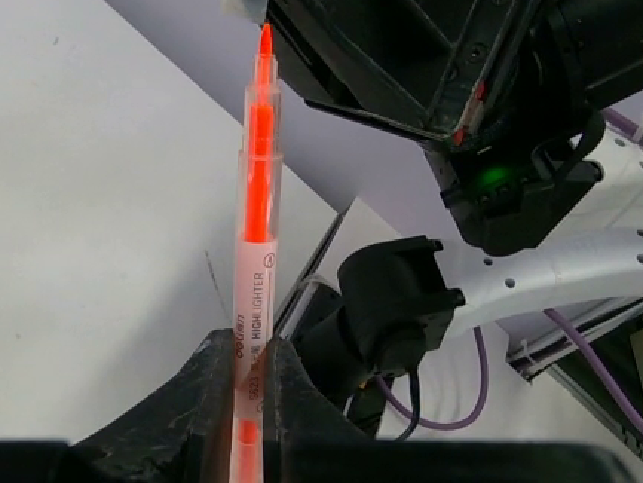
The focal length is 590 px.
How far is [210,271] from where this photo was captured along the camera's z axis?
508 millimetres

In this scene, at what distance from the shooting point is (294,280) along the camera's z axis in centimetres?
57.8

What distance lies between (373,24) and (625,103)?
1.692 ft

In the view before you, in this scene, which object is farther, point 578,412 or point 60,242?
point 578,412

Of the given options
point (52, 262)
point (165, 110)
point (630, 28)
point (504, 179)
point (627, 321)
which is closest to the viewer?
point (630, 28)

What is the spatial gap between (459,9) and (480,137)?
0.110 metres

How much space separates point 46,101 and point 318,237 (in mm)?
305

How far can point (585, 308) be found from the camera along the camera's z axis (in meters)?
0.705

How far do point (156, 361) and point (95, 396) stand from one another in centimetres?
5.7

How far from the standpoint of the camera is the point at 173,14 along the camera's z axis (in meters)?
0.691

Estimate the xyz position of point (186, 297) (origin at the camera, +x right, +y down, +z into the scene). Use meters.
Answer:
(-0.111, 0.046, 0.471)

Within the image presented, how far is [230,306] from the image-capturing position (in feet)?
1.636

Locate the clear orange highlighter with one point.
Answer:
[256,222]

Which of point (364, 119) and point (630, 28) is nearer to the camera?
point (364, 119)

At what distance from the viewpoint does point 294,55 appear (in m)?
0.163

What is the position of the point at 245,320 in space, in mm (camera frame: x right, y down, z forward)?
(-18, 19, 135)

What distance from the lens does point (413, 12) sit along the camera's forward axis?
0.540 feet

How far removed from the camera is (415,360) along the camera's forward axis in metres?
0.427
